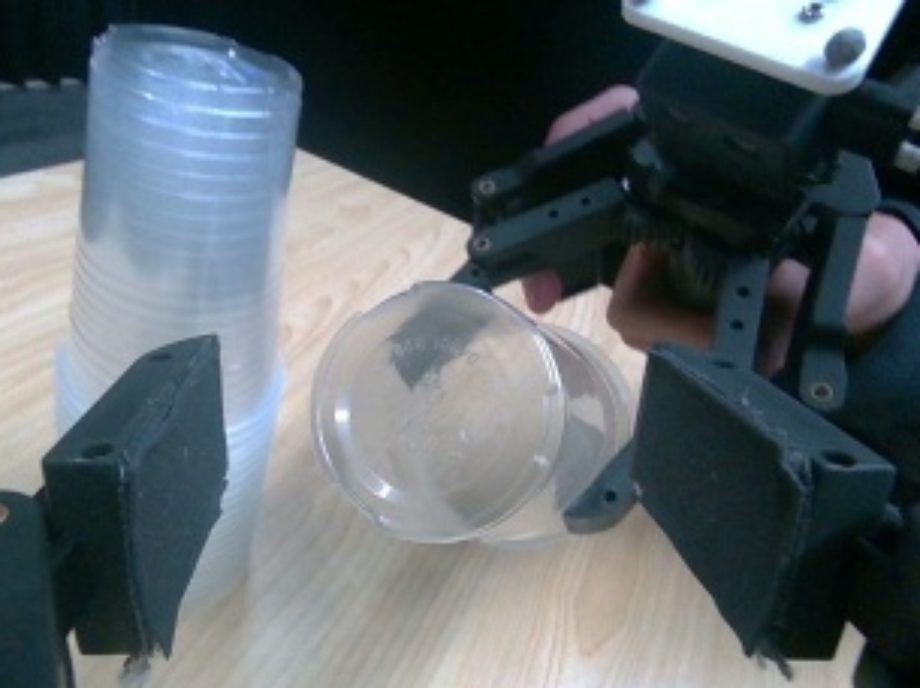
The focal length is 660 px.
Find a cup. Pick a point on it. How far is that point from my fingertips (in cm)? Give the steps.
Where the fingertips would meet: pixel (426, 406), depth: about 11.4 cm
Cup: pixel (472, 399), depth: about 12.5 cm
Forward = object depth - fingertip depth = 12.5 - 11.4 = 1.1 cm
Right of the fingertips: about 1.0 cm
Down from the fingertips: about 0.0 cm
Straight-line distance = sqrt(forward^2 + right^2 + down^2) = sqrt(1.1^2 + 1.0^2 + 0.0^2) = 1.5 cm
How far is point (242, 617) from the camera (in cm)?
24.4
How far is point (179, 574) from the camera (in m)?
0.08
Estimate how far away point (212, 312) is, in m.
0.17
